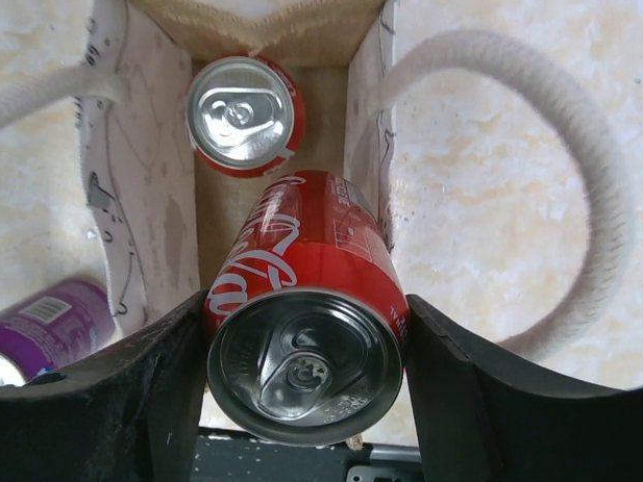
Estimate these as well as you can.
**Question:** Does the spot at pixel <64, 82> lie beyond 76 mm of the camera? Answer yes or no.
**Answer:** yes

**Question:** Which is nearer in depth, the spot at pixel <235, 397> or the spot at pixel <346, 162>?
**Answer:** the spot at pixel <235, 397>

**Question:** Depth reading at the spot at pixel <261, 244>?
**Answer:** approximately 118 mm

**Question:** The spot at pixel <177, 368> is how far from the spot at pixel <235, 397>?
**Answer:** approximately 23 mm

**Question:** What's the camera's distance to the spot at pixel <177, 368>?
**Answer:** approximately 97 mm

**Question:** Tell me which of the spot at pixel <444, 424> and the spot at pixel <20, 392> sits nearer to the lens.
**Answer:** the spot at pixel <20, 392>

